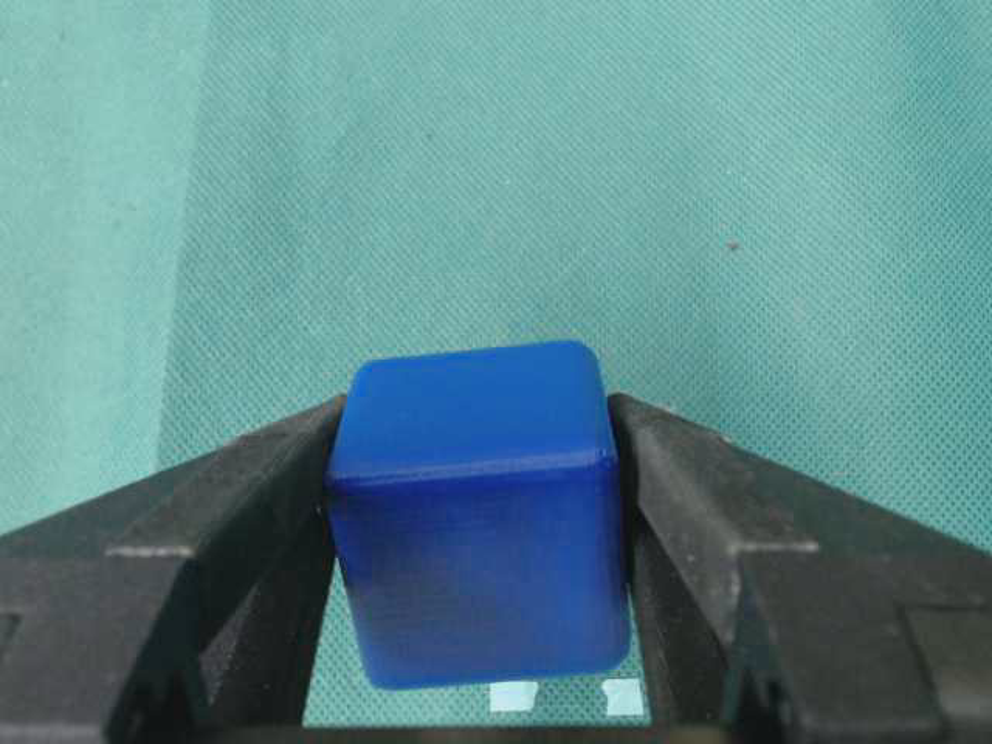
The direct distance between the blue block at pixel 478,513 and the designated position at pixel 512,695 works out to 3.0 inches.
Measured across, the blue block at pixel 478,513 comes to 1.5 inches.
Along the camera's viewing axis, the designated position at pixel 512,695 is 7.7 inches out.
